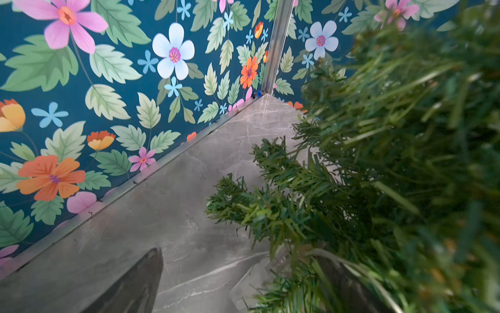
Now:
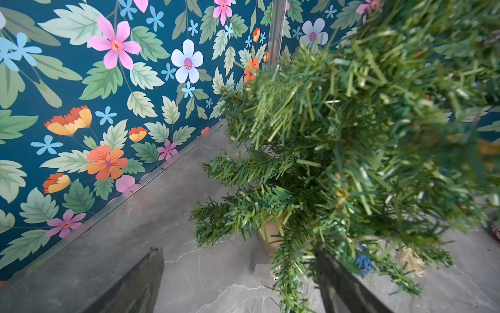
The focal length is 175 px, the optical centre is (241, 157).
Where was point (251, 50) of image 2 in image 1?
[251, 47]
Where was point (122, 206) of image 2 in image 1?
[73, 235]
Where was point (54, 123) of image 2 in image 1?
out of view
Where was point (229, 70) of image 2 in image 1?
[225, 68]
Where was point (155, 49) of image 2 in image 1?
[129, 30]
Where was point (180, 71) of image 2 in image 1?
[164, 63]
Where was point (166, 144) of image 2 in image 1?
[141, 152]
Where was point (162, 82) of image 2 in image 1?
[139, 75]
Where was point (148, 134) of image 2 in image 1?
[116, 140]
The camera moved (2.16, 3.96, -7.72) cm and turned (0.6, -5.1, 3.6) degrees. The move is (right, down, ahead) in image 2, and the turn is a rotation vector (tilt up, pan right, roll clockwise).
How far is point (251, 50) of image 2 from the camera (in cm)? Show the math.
Same point in image 1: (251, 47)
Lens distortion: small, but non-square pixels can throw off triangulation
Depth ≈ 55.7 cm
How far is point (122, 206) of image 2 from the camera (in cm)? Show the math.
Same point in image 1: (73, 235)
Lens distortion: small
Without the rotation = (73, 235) rotated by (-0.6, 5.1, -3.6) degrees = (105, 241)
Disparity in y = 241 − 206 = 35 px
Pixels from centre = 241 − 157 = 84 px
Depth = (focal length × move down − pixels from centre × move ahead) / disparity = (175 × 3.96 − 84 × (-7.72)) / 35 = (693 − (-648.48)) / 35 = 1341.48 / 35 = 38.3 cm
